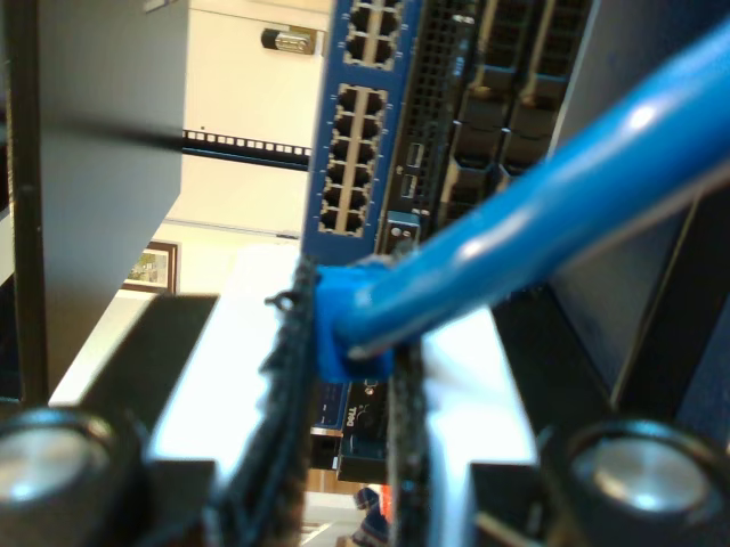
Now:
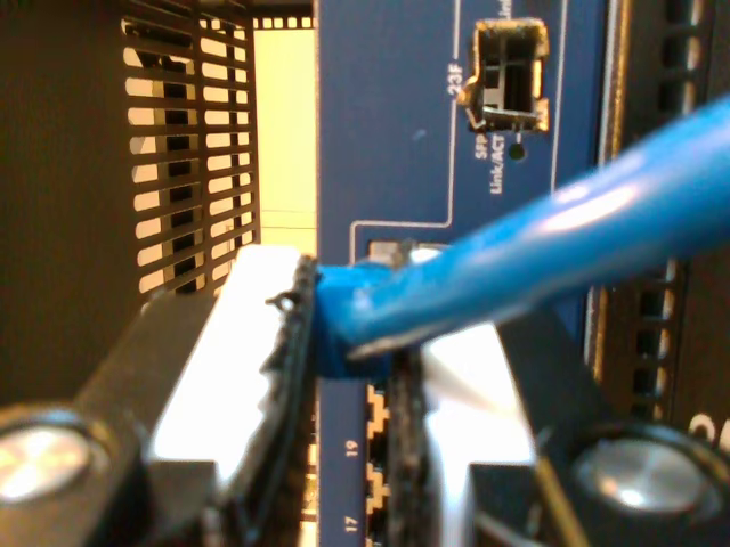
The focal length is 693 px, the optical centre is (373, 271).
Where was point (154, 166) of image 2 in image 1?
out of view
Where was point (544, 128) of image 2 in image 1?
out of view
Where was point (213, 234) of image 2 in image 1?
out of view
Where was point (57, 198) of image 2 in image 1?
out of view
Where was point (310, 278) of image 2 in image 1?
on the gripper
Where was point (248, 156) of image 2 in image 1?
out of view
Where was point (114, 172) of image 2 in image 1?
out of view
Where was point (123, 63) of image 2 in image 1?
out of view
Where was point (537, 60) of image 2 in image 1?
out of view
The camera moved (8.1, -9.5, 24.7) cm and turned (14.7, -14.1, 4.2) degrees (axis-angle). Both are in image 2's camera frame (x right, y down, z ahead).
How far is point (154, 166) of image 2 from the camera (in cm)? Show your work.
In image 1: out of view, so can't triangulate
Depth by eye ≈ 36.7 cm
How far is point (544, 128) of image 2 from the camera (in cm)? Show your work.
In image 1: out of view, so can't triangulate
Depth by eye ≈ 10.7 cm
